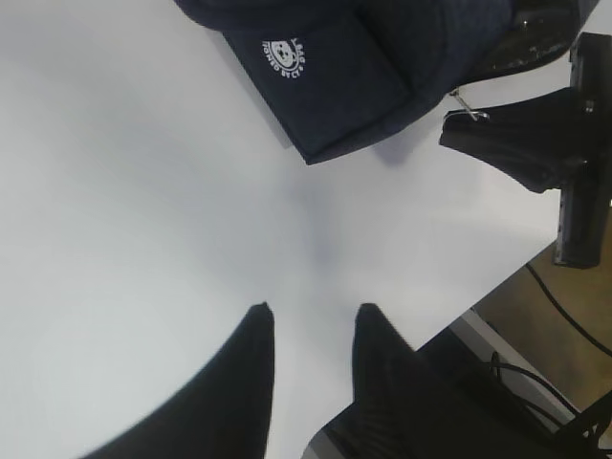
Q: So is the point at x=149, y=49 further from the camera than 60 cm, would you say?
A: nope
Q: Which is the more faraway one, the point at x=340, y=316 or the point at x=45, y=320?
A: the point at x=340, y=316
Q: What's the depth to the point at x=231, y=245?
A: about 35.8 cm
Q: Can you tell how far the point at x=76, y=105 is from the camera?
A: about 32.7 cm
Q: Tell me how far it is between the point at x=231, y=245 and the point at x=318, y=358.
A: about 11.6 cm
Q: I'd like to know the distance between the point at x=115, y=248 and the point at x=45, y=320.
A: about 6.8 cm
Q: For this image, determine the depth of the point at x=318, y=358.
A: about 37.9 cm
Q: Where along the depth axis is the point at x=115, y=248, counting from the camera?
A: about 33.9 cm
